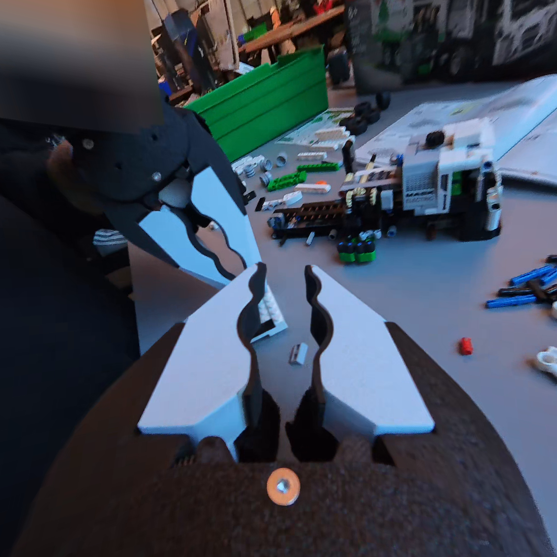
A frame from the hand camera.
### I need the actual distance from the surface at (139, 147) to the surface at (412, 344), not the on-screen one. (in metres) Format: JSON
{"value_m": 0.197}

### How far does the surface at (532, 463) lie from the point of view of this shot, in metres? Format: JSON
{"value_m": 0.113}

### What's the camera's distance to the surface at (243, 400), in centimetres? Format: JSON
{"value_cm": 6.8}

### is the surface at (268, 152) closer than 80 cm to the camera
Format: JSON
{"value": true}

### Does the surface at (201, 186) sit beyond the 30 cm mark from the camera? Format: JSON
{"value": false}

